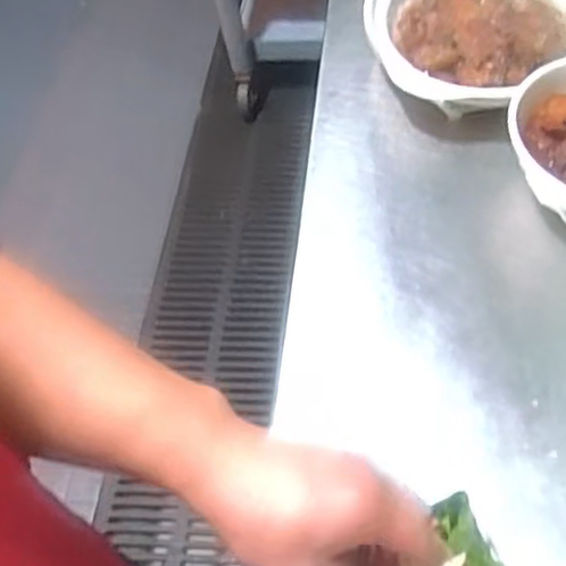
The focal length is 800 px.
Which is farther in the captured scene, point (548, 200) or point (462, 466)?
point (548, 200)

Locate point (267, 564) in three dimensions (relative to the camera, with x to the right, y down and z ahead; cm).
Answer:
(-0.6, 14.1, 42.4)

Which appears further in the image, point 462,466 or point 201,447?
point 462,466

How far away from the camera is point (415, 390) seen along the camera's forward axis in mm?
639

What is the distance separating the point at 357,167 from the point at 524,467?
0.328 meters

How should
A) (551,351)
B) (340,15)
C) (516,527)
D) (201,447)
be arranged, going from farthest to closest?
1. (340,15)
2. (551,351)
3. (516,527)
4. (201,447)

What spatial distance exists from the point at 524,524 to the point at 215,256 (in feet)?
4.328

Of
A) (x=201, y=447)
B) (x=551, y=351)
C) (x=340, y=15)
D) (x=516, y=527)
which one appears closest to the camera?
(x=201, y=447)

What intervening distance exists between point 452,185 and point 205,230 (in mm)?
1140

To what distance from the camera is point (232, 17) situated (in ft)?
5.824

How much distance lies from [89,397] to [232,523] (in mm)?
96

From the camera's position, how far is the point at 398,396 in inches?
25.14

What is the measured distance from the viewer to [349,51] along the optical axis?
0.862m

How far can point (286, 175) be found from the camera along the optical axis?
6.105 ft

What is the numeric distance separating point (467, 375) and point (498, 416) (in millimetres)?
41

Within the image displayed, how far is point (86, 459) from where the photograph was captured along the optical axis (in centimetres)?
43.1

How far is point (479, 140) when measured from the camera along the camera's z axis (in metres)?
0.771

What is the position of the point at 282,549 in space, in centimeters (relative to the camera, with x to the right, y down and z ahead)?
(0.1, 13.3, 42.1)

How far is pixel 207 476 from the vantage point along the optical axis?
0.421m

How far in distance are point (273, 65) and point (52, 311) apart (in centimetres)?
158.4

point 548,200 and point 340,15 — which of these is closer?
point 548,200

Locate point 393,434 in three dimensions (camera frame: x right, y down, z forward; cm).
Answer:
(8.7, 11.6, 62.3)

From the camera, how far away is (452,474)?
1.978 ft
